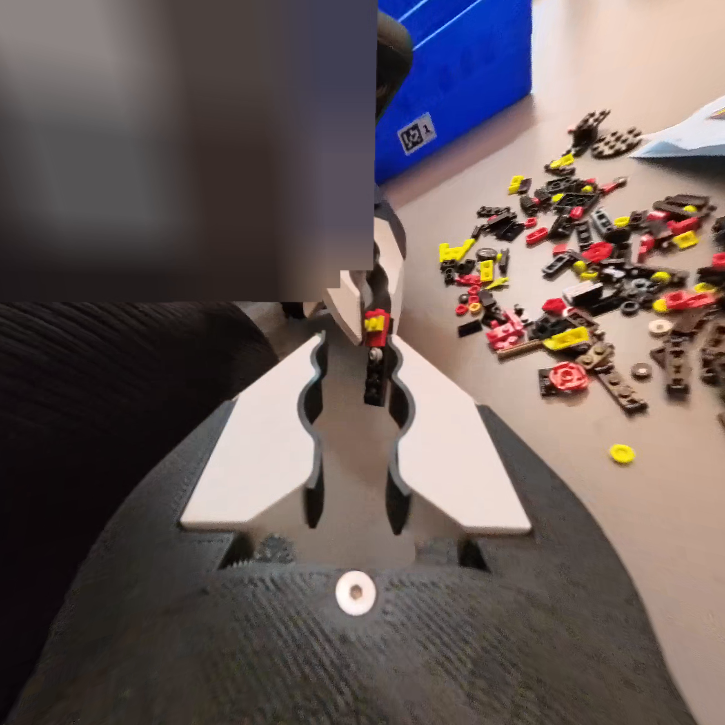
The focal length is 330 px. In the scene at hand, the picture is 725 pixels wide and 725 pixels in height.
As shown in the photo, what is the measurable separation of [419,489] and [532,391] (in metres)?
0.146

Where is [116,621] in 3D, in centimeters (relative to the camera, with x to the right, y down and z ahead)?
(-3.7, 3.9, 4.9)

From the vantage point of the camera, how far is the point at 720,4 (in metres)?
0.300

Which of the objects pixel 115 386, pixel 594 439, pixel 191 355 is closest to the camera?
pixel 594 439

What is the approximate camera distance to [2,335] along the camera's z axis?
0.467ft

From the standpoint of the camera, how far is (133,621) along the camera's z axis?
0.161ft

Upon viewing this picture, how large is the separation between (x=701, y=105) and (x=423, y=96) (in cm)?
24.4

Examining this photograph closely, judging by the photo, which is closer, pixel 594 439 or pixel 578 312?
pixel 594 439

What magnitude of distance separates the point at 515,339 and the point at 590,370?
0.142 feet

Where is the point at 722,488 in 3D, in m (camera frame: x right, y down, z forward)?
(0.141, 0.049, 0.130)

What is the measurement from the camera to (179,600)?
0.159 feet

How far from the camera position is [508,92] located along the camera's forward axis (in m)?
0.378

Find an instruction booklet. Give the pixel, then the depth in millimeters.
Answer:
(708, 135), 208 millimeters

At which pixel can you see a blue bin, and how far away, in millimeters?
(454, 80), 360 millimeters

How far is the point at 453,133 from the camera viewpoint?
1.325 ft

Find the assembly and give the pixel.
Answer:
(376, 368)

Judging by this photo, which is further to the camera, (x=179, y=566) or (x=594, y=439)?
(x=594, y=439)

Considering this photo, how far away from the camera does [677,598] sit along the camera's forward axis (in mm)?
119

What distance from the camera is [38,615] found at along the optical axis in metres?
0.139
